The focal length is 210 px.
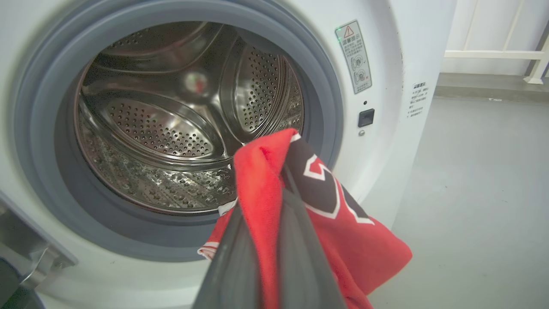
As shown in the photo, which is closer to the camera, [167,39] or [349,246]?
[349,246]

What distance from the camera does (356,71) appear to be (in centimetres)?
23.9

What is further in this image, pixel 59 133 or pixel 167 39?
pixel 167 39

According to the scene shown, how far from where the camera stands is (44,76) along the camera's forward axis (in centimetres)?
15.4

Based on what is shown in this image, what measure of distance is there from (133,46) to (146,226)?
0.384 m

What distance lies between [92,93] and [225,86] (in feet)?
1.009

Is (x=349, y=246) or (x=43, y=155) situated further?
(x=43, y=155)

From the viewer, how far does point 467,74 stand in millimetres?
1562

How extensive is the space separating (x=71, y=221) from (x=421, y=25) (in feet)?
1.397

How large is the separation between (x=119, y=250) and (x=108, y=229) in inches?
1.53

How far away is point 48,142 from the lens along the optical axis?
17.8cm

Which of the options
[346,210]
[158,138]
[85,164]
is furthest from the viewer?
[158,138]

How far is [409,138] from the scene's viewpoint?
30.3cm

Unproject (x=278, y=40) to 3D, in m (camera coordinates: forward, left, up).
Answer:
(0.195, -0.005, 0.101)

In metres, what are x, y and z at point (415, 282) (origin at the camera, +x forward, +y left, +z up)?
(0.521, -0.359, -0.335)

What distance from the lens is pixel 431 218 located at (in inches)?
25.97

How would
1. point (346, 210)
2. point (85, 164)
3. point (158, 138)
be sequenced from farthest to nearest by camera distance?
point (158, 138)
point (85, 164)
point (346, 210)

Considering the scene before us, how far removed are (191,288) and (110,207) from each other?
184 mm

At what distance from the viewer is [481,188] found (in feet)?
2.353

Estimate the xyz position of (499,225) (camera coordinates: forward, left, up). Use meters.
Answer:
(0.598, -0.674, -0.228)

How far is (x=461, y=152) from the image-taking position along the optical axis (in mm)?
878

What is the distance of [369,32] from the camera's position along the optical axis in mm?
219

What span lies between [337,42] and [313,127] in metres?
0.112
